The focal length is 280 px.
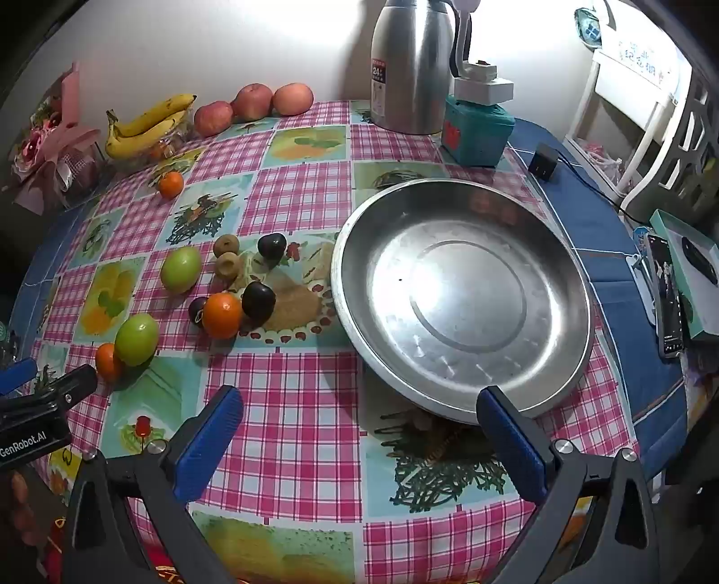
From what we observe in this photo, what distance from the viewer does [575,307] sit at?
195 millimetres

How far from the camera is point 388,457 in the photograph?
162 mm

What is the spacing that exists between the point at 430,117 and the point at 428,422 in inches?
16.07

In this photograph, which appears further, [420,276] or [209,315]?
[420,276]

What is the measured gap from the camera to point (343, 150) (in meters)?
0.329

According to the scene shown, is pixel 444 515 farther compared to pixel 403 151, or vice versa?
pixel 403 151

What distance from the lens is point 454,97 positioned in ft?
0.863

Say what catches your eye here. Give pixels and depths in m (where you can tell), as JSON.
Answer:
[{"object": "phone", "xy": [664, 292]}, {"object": "teal box", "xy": [476, 130], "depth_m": 0.265}, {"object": "steel basin", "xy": [463, 404]}]

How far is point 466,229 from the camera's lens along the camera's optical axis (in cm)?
26.1

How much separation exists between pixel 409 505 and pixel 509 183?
0.379m

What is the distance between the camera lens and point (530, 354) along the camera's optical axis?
0.197 m

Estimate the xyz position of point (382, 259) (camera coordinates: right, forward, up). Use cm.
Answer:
(2.2, 24.1, 4.3)

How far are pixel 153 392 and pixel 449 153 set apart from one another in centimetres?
45.1

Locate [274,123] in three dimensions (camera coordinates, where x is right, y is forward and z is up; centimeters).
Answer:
(-14.8, 39.2, 32.9)

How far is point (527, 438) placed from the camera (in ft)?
0.216

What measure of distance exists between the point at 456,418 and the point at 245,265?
0.221 meters

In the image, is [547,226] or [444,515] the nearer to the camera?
[444,515]

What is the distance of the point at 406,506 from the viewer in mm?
140
